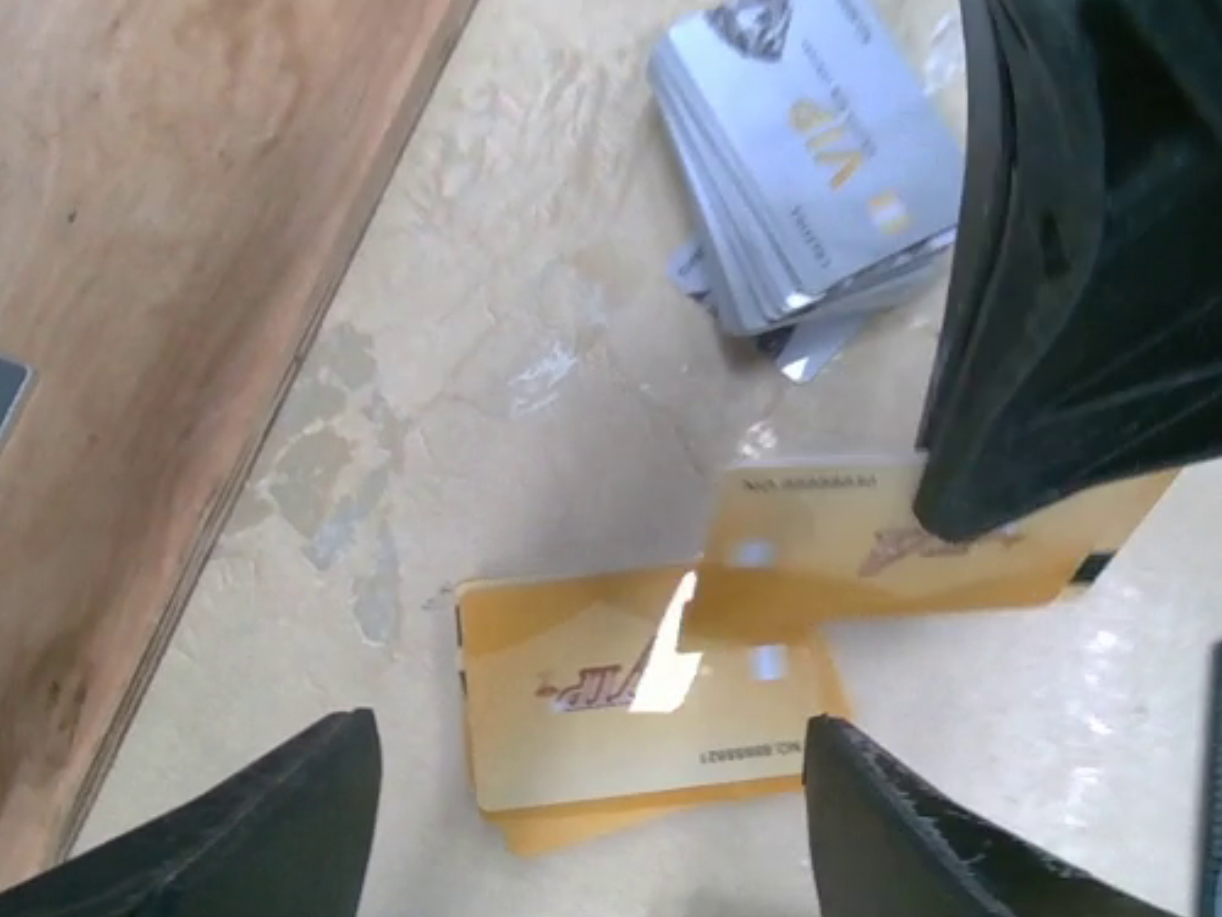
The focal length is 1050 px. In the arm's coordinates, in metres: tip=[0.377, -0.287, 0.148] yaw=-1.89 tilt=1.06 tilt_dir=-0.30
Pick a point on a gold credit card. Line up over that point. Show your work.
Gold credit card: pixel (614, 717)
Going straight down, the gripper lands at: (622, 764)
Error right in the image ≈ -0.002 m
Error up in the image ≈ 0.011 m
Image right, in the arm's axes = (cos(yaw), sin(yaw)) = (cos(-1.89), sin(-1.89)) = (-0.314, -0.949)
Image up, in the arm's axes = (-sin(yaw), cos(yaw)) = (0.949, -0.314)
Move = error right × image right + error up × image up = -0.002 × (-0.314, -0.949) + 0.011 × (0.949, -0.314) = (0.011, -0.002) m
Target = tip + move = (0.377, -0.287) + (0.011, -0.002) = (0.388, -0.289) m
Length of the move = √(0.011² + (-0.002)²) = 0.011 m
Already lined up (within 0.02 m)? 0.011 < 0.02, so yes
